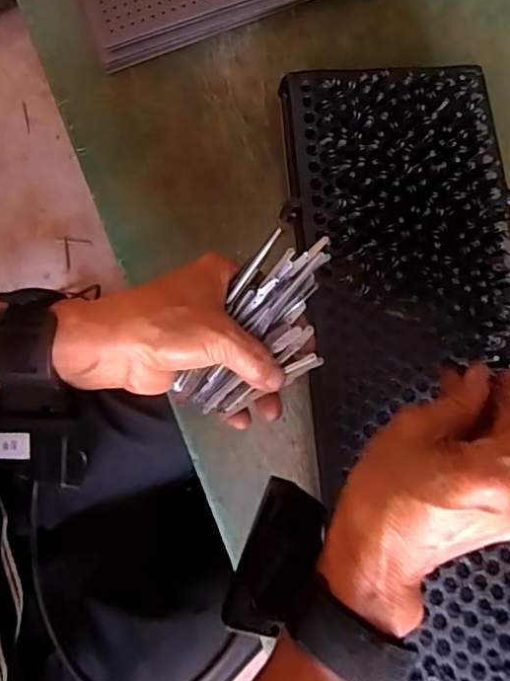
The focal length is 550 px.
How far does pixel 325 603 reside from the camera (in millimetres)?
302

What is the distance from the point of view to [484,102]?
0.358 metres

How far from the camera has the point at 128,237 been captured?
0.408m

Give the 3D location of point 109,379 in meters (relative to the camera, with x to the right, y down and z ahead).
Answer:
(-0.077, 0.013, 0.306)

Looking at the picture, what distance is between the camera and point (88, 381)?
12.00 inches

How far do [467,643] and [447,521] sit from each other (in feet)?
0.408

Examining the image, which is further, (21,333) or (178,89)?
(178,89)

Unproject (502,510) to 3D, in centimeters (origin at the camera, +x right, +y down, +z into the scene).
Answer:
(10.4, 6.3, 27.2)

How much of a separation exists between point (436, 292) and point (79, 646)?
337 mm

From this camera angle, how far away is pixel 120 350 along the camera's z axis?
0.290m

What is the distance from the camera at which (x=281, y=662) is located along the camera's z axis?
1.001ft

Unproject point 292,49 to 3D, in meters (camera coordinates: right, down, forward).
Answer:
(0.032, -0.248, 0.421)

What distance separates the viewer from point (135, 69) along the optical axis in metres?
0.407

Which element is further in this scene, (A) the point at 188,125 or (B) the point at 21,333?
(A) the point at 188,125

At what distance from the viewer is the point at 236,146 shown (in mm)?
415

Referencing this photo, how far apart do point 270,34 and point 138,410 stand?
1.056ft

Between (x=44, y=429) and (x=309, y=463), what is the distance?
19.5 centimetres

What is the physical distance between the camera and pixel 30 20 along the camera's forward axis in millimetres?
397

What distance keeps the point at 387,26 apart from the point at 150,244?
27.4 cm

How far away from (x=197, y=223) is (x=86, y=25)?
0.183 meters
